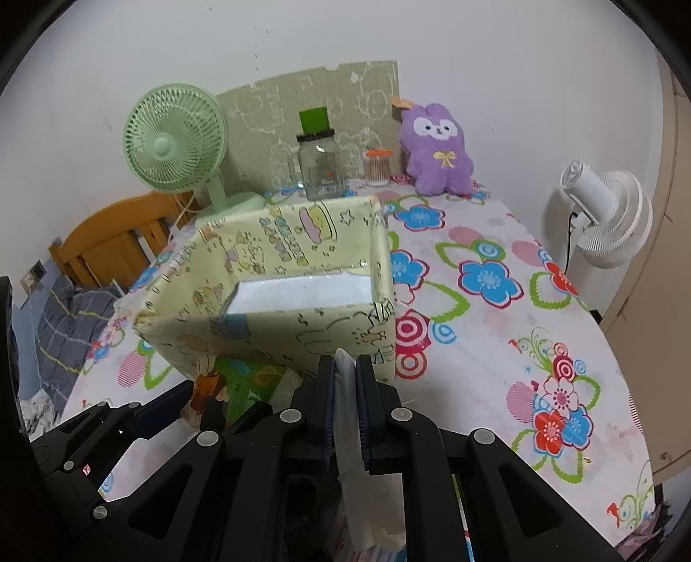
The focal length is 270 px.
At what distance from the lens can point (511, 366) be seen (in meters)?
0.193

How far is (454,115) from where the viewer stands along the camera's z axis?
465mm

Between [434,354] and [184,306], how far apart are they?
0.232 metres

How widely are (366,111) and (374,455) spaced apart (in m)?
0.613

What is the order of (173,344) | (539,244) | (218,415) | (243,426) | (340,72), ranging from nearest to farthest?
(243,426)
(218,415)
(173,344)
(539,244)
(340,72)

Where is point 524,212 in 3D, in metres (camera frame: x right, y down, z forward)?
(0.520, -0.241, 0.609)

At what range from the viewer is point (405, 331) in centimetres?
24.2

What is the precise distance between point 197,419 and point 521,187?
2.648 ft

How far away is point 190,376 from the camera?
20.3cm

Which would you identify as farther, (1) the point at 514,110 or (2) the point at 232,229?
(1) the point at 514,110

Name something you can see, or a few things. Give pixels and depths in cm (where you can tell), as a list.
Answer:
- white fan [605, 216]
- thin white soft packet [346, 389]: 10.9 cm
- purple plush [436, 147]: 41.8 cm

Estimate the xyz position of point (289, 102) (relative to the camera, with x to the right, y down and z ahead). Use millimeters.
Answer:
(-120, -428, 466)

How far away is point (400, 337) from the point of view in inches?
9.37

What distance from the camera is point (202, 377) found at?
146 mm

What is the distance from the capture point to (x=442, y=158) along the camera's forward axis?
42.0 cm

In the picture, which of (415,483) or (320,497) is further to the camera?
(320,497)

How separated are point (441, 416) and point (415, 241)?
24.1 cm

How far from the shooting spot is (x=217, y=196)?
1.631ft
